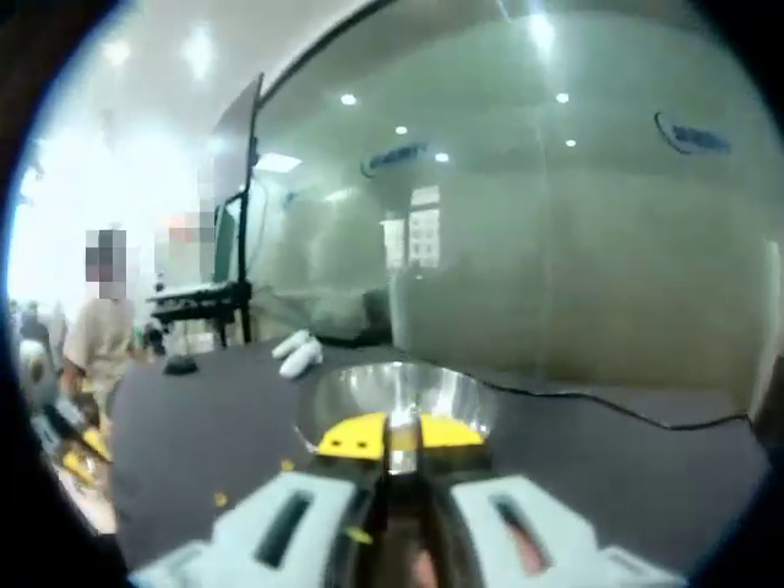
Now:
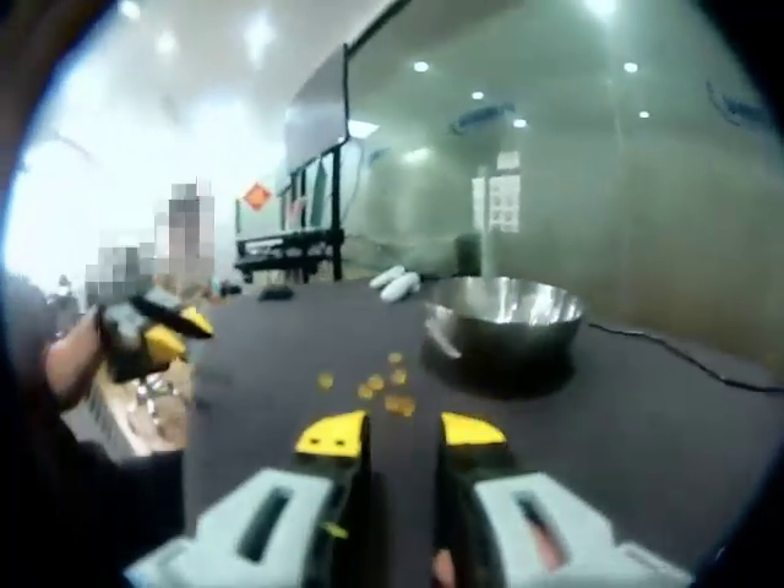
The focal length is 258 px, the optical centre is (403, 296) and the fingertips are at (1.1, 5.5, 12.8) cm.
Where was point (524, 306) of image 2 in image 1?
[424, 402]
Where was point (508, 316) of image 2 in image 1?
[406, 413]
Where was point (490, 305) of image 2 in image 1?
[384, 400]
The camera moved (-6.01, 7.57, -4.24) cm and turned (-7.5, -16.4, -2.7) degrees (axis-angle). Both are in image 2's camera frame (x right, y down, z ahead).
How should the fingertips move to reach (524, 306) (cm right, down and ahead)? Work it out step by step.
Match in image 1: (424, 402)
Lens distortion: too large to triangulate
Estimated depth ≈ 31.8 cm
Right of the camera ≈ 16.2 cm
Down from the camera ≈ 1.4 cm
Offset = (right, down, depth) - fingertips = (16.2, 1.4, 31.8) - (1.1, 5.5, 12.8) = (15.1, -4.1, 19.0) cm
Between the fingers? no
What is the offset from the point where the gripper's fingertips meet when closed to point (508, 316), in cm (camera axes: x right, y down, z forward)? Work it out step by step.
Match in image 1: (406, 413)
Lens distortion: too large to triangulate
Estimated depth ≈ 32.1 cm
Right of the camera ≈ 13.9 cm
Down from the camera ≈ 2.7 cm
Offset = (right, down, depth) - fingertips = (13.9, 2.7, 32.1) - (1.1, 5.5, 12.8) = (12.8, -2.8, 19.3) cm
Between the fingers? no
